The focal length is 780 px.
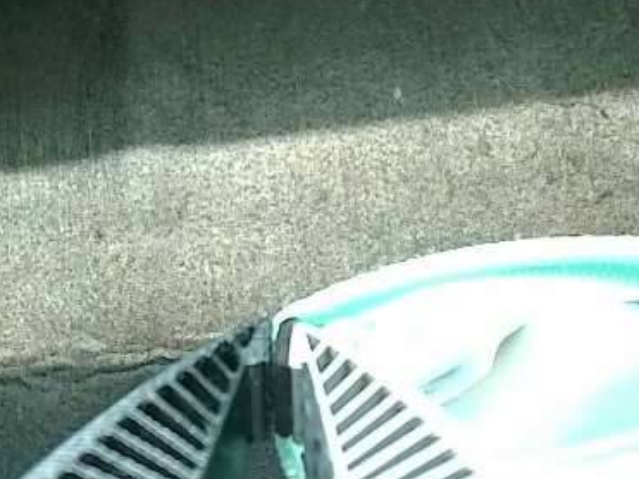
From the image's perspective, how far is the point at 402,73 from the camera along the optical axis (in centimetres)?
28.4

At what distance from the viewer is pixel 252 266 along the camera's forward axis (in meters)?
0.289

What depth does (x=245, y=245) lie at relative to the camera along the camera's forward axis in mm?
290

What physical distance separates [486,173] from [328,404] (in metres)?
0.186

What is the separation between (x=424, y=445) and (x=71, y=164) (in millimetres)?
229

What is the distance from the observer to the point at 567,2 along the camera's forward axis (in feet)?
0.911

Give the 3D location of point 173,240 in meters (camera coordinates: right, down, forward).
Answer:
(-0.054, 0.000, 0.292)

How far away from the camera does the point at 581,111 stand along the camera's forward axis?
0.278 meters

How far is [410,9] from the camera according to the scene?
283mm

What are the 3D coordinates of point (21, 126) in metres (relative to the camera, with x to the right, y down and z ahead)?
(-0.113, -0.043, 0.299)

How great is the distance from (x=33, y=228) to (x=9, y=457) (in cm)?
8.6

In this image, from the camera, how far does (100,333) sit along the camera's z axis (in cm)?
29.5

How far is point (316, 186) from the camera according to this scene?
0.287 m

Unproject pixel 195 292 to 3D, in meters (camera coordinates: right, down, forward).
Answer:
(-0.046, 0.019, 0.291)

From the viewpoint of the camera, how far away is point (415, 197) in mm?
284

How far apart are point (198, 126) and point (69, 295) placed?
0.261 ft

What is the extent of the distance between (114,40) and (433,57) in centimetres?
11.9

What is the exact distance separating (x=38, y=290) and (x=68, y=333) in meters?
0.020
